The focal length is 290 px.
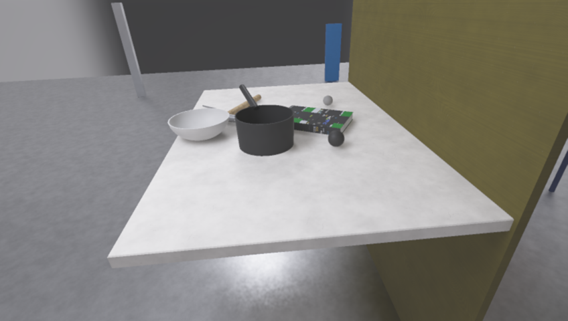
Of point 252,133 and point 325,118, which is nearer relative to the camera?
point 252,133

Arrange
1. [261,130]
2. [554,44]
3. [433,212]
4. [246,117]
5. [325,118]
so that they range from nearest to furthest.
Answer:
1. [554,44]
2. [433,212]
3. [261,130]
4. [246,117]
5. [325,118]

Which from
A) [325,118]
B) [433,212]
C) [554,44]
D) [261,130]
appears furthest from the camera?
[325,118]

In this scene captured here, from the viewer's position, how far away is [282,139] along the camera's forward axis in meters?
0.802

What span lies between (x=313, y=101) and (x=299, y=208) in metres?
0.723

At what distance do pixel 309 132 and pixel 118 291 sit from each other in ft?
3.497

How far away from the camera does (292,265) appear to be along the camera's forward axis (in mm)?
1331

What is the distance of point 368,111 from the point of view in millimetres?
1099

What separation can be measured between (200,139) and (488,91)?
73.4 cm

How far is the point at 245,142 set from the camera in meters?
0.808

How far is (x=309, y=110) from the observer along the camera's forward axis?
3.463 ft

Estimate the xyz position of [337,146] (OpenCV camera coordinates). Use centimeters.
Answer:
(15.3, -3.9, 83.5)

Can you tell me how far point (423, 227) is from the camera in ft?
1.761

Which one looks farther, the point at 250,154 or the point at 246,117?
the point at 246,117

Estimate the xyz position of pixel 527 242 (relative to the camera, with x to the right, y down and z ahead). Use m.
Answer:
(1.171, 0.395, 1.402)

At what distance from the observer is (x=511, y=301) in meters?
1.138

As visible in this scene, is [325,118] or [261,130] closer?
[261,130]

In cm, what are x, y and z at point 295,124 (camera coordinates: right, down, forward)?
(3.6, -11.8, 95.7)

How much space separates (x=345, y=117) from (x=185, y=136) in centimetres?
51.6

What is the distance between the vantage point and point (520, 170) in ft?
1.721

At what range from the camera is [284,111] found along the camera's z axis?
0.893 m

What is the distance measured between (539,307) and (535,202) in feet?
3.063

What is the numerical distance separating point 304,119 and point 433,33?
16.99 inches
